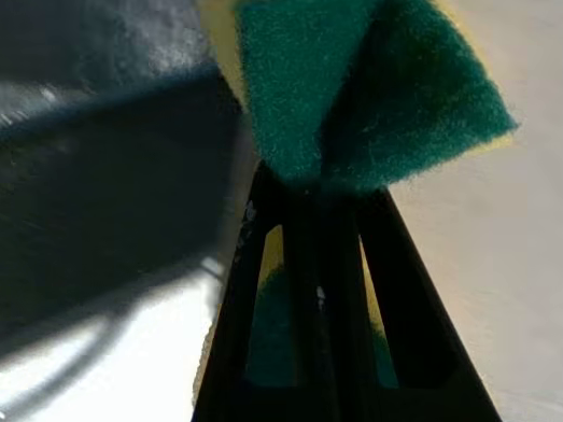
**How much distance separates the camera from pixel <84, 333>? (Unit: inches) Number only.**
9.3

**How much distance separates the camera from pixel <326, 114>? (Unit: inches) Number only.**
4.5

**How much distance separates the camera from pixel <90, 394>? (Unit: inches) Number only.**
9.5

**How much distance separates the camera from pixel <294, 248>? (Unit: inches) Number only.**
4.1

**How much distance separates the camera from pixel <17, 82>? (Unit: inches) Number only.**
15.6

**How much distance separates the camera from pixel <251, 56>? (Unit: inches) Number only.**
4.3

